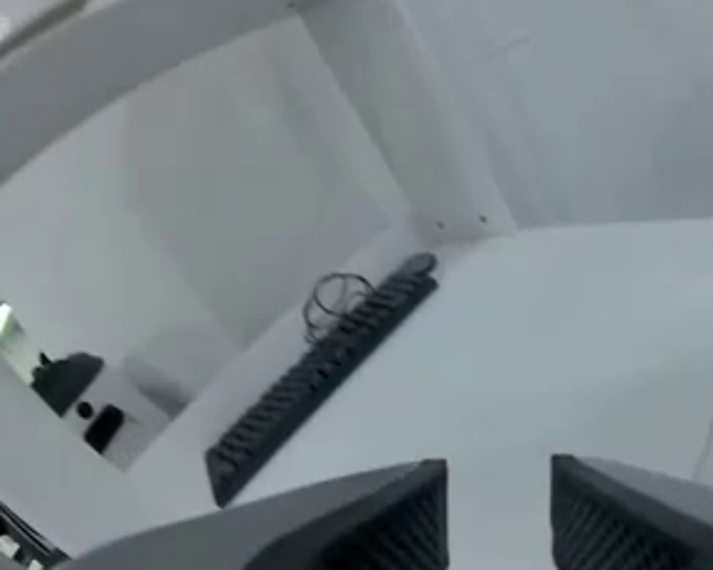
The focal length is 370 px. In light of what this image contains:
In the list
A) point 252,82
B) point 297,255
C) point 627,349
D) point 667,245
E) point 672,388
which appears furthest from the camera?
point 297,255

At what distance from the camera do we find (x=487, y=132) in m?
0.697

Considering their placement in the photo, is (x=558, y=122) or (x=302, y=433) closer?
(x=302, y=433)

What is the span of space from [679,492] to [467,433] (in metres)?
0.251

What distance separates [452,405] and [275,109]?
747 mm

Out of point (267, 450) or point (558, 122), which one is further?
point (558, 122)

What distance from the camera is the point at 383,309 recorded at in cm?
56.6

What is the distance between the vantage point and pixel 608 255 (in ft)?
1.154

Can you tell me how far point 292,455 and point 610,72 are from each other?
30.17 inches

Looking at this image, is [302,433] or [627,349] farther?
[302,433]

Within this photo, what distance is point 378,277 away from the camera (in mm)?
689

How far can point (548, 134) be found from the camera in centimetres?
66.8

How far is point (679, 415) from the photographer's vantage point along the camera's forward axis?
0.560 ft

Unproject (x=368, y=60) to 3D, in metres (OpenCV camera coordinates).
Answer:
(0.000, -0.365, 0.573)

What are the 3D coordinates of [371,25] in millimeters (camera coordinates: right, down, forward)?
(-2, -394, 519)

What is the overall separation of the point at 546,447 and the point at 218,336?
1.084 meters

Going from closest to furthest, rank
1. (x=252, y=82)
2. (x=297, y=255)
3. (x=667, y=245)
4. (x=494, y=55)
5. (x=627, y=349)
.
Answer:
(x=627, y=349), (x=667, y=245), (x=494, y=55), (x=252, y=82), (x=297, y=255)

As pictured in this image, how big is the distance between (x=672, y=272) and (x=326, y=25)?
0.663 metres

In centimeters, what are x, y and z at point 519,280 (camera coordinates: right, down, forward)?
(20.0, -0.6, 43.5)

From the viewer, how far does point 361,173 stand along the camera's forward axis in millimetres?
832

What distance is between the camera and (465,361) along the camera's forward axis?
0.375 m

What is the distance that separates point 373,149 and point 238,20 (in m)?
0.362

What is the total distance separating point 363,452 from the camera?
35.9 centimetres
